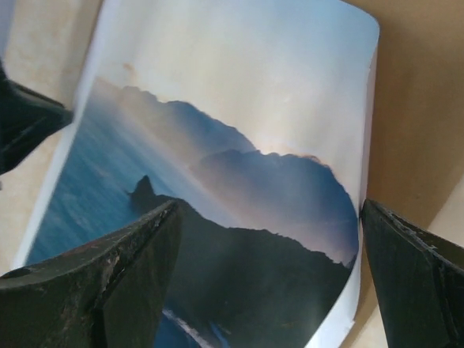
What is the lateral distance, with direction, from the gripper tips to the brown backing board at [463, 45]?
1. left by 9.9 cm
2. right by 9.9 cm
2

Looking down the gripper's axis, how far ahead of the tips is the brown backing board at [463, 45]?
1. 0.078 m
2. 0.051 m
1

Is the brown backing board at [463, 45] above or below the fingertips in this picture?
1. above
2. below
1

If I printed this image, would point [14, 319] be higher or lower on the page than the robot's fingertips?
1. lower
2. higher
1

